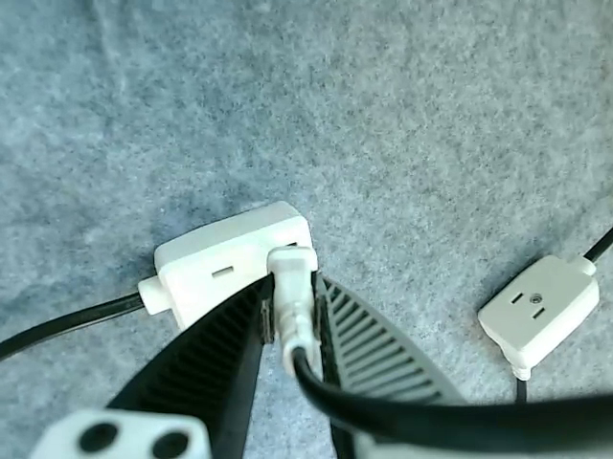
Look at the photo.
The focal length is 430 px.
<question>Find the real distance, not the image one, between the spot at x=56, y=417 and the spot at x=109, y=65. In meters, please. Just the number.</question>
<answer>0.122</answer>
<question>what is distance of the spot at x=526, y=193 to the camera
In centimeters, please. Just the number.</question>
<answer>18.3</answer>
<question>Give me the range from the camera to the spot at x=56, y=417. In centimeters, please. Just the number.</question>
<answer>15.3</answer>
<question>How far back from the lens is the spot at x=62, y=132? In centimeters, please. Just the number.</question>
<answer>12.3</answer>
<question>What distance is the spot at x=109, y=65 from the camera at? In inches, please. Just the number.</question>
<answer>4.8</answer>
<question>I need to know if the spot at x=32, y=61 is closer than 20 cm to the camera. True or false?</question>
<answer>True</answer>
